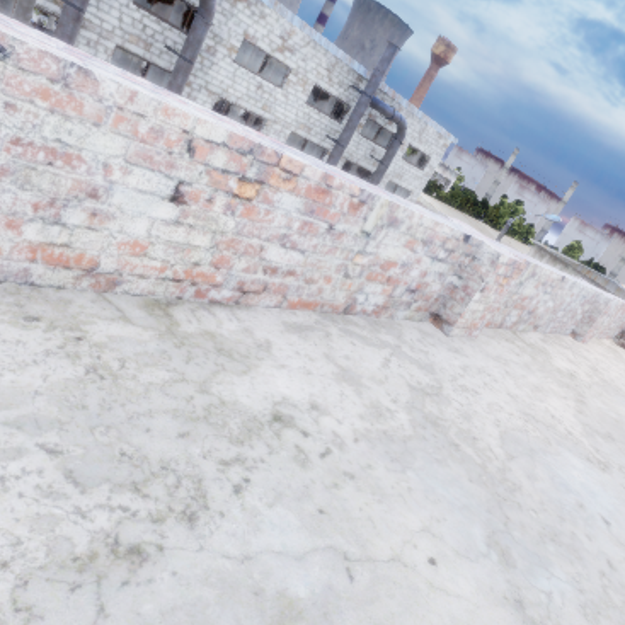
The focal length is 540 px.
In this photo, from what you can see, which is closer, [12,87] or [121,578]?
[121,578]

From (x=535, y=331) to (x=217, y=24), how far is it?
20893 mm

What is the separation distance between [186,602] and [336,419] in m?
1.14

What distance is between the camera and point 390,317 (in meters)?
4.01

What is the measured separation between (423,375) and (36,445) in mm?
2271

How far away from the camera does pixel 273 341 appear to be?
273 cm

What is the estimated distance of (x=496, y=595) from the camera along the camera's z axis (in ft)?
5.85

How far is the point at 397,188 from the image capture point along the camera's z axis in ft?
127

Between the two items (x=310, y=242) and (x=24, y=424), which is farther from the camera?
(x=310, y=242)

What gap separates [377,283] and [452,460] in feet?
4.75

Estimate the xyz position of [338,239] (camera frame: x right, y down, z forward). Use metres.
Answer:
(0.16, -0.41, 3.10)

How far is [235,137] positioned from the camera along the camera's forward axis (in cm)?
232

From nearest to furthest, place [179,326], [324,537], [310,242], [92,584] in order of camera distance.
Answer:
[92,584] < [324,537] < [179,326] < [310,242]

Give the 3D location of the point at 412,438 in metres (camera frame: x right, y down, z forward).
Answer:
(0.49, 0.60, 2.52)

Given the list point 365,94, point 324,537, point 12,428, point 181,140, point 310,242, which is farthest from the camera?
point 365,94

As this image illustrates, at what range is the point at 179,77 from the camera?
71.8 feet

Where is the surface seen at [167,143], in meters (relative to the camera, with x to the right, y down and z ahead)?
(-0.51, -0.62, 2.17)

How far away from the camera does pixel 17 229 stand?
2035mm

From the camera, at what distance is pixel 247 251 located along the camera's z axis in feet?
8.97

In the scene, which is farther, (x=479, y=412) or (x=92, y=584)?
(x=479, y=412)

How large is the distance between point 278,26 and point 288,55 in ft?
4.42

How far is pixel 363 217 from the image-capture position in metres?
3.12

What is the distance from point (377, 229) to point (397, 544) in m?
1.95
